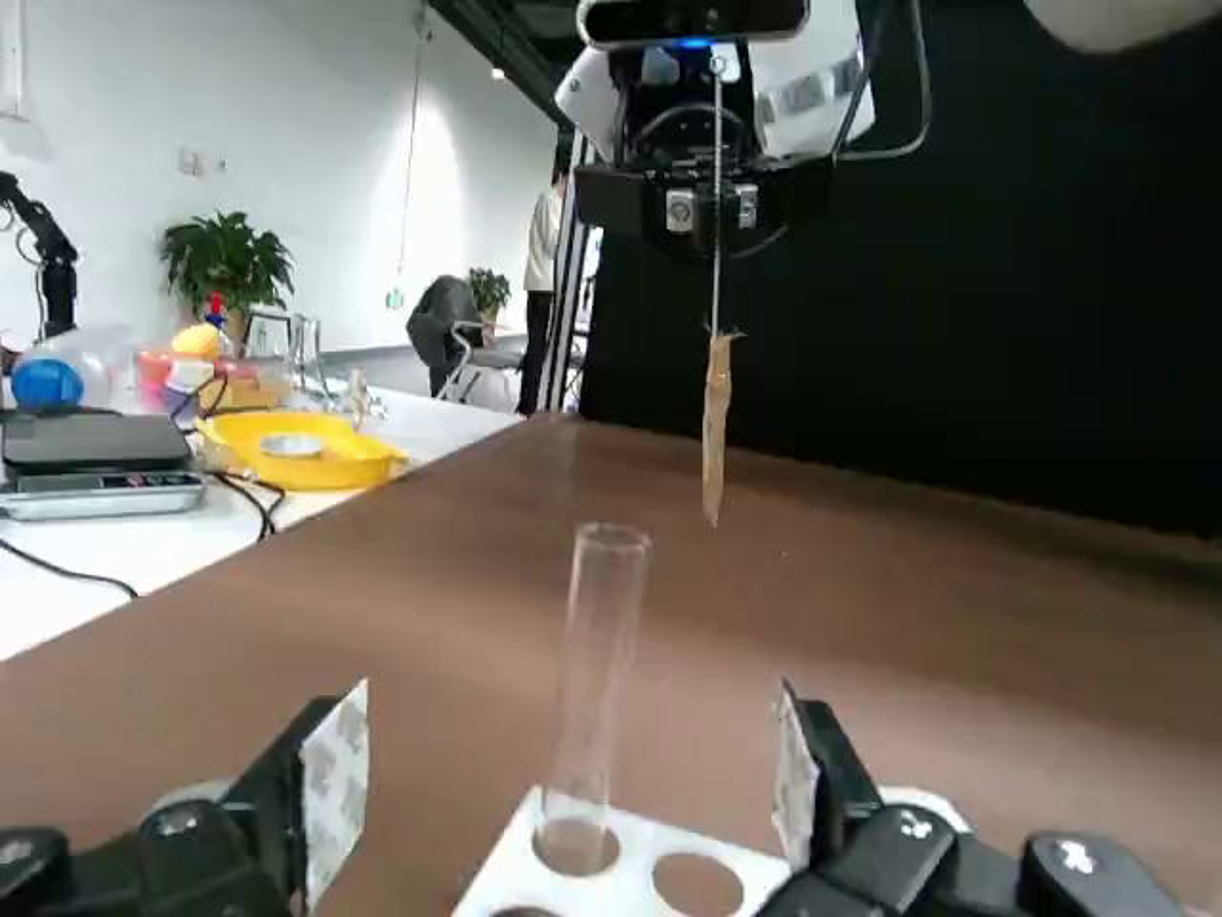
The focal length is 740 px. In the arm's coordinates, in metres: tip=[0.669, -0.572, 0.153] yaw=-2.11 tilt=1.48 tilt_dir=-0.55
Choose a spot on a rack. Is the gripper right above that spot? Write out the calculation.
Rack: at (638, 874)
Where the gripper would land: below the picture
Error right in the picture ≈ 0.022 m
Error up in the picture ≈ 0.014 m
Picture right, in the arm's axes = (cos(yaw), sin(yaw)) = (cos(-2.11), sin(-2.11)) = (-0.513, -0.858)
Picture up, in the arm's axes = (-sin(yaw), cos(yaw)) = (0.858, -0.513)
Move = error right × picture right + error up × picture up = 0.022 × (-0.513, -0.858) + 0.014 × (0.858, -0.513) = (0.001, -0.026) m
New position = tip + move = (0.669, -0.572) + (0.001, -0.026) = (0.670, -0.598) m
Distance to move = √(0.001² + (-0.026)²) = 0.026 m
Lined up (within 0.02 m)? 0.026 ≥ 0.02, so no
